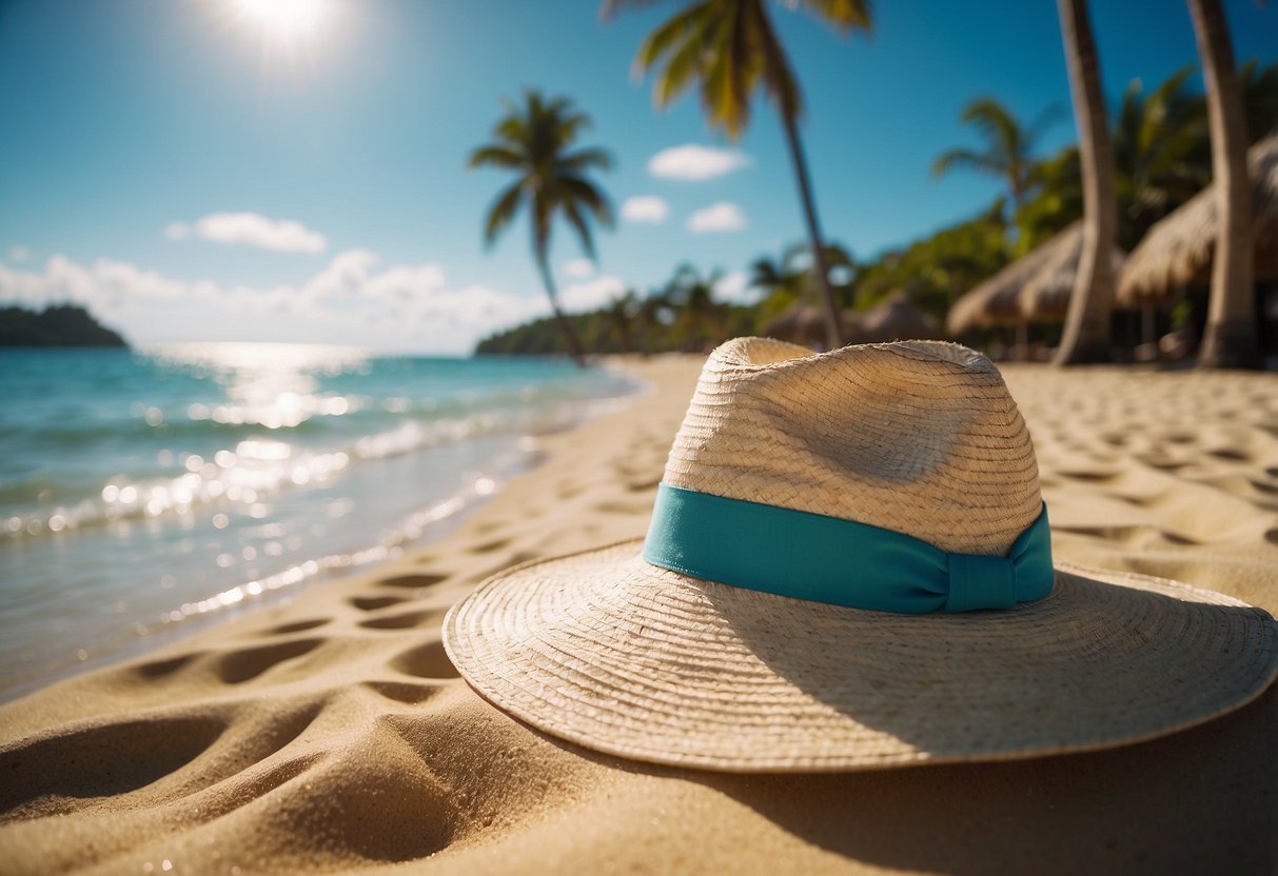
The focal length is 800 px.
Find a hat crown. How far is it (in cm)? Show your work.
Position in the image: (864, 438)
Endpoints: (688, 410), (1036, 469)
Span in the image = sqrt((1036 - 688)^2 + (469 - 410)^2) = 353 px
True span: about 16.0 cm
Depth = focal length * true span / span in the image = 800 * 16.0 / 353 = 36.3 cm
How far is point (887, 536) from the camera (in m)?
0.346
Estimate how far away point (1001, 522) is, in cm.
35.7
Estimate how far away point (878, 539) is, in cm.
34.6
